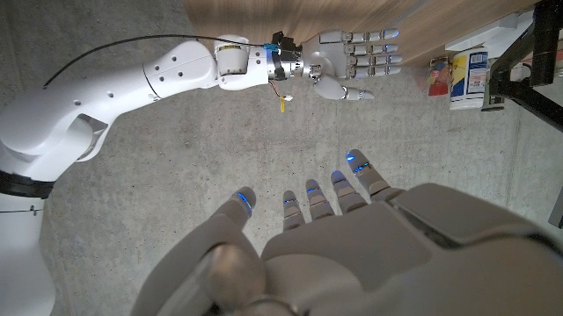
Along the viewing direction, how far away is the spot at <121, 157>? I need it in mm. 786 millimetres
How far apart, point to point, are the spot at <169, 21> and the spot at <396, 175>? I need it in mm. 1208 millimetres
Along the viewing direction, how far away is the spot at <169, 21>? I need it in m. 0.73 metres
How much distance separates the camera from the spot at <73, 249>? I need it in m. 0.80 metres
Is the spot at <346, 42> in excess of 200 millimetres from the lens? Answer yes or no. yes
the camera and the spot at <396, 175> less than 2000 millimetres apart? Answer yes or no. yes
